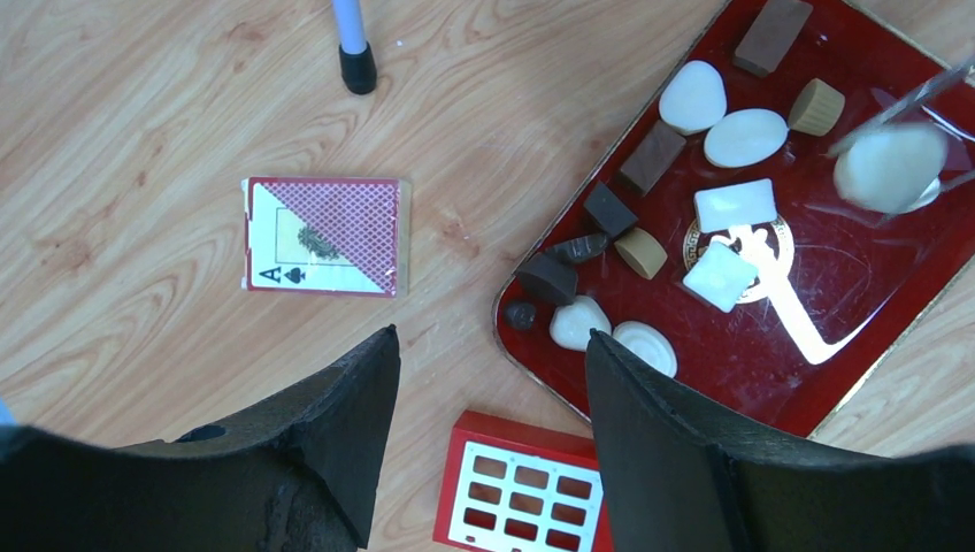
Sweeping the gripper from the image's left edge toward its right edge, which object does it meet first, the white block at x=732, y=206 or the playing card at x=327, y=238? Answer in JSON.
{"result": "the playing card"}
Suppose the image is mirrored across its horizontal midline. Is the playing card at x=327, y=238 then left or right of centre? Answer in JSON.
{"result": "left"}
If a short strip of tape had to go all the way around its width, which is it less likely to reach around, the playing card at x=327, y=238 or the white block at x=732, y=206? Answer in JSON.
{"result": "the playing card"}
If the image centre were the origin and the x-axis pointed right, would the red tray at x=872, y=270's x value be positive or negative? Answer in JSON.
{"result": "positive"}
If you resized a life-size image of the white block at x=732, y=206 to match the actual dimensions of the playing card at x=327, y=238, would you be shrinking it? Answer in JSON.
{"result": "no"}
